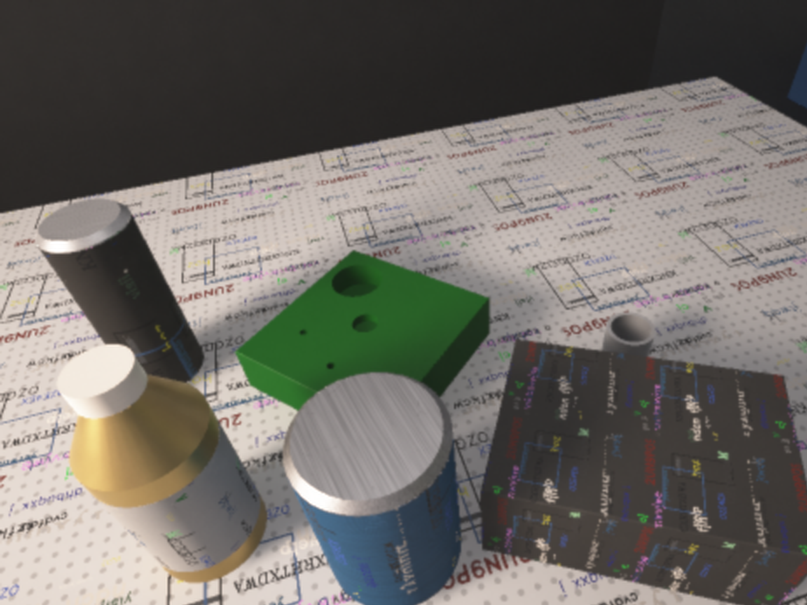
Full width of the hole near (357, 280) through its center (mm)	39
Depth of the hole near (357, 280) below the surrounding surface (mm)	20
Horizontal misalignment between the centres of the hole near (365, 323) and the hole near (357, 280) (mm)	50
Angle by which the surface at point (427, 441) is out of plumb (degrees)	90
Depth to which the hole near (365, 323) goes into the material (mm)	7
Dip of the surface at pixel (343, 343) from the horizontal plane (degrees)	0
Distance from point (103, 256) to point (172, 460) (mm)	150
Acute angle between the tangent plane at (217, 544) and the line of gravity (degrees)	0
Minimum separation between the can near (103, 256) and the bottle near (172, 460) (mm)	89
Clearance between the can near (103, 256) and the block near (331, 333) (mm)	42
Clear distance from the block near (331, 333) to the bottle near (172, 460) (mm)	60
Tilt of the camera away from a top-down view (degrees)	49
